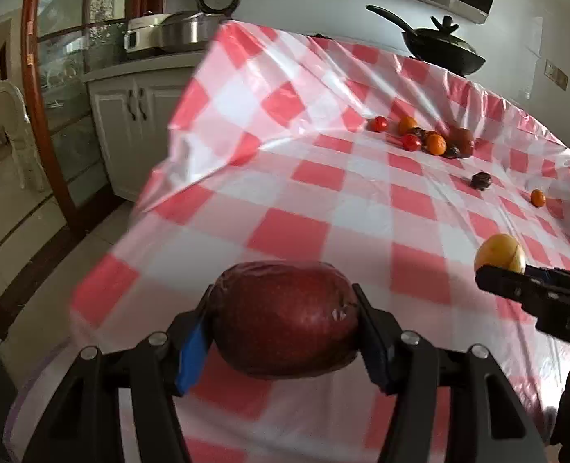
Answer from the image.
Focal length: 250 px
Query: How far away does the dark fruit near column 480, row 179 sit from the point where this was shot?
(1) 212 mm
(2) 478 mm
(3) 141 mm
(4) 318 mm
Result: 4
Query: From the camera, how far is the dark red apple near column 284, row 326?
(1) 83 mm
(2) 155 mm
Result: 1
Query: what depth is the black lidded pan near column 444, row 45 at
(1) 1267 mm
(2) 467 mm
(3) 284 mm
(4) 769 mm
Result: 2
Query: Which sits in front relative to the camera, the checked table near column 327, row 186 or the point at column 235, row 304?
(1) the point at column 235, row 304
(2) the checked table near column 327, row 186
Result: 1
